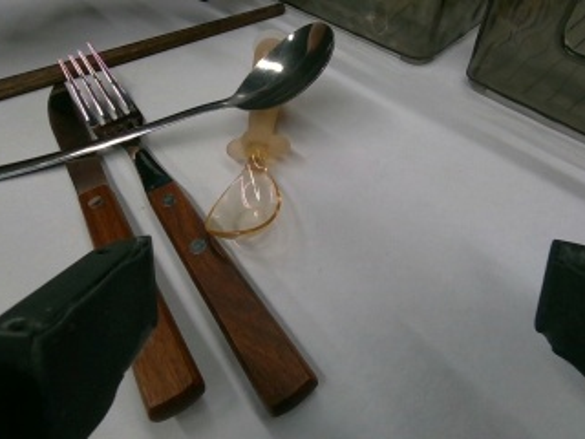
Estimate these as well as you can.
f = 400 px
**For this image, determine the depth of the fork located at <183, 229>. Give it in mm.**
146

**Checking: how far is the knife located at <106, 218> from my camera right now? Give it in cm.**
15.2

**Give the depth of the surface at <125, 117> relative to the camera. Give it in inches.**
7.8

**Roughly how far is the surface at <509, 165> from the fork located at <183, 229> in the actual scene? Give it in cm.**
13.1

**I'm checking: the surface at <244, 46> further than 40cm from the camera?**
no

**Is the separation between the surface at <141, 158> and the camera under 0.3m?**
yes

